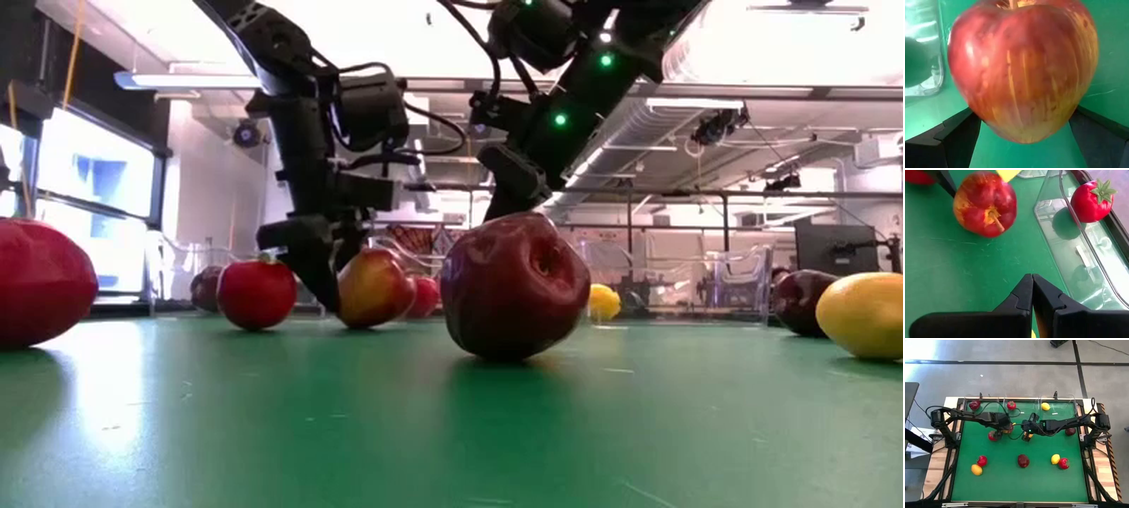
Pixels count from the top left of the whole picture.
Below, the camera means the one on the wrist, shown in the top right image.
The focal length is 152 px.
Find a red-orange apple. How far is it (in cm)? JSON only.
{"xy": [1021, 70], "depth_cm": 5.9}
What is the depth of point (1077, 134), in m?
0.094
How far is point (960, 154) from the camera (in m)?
0.073
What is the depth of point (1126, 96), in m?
0.110
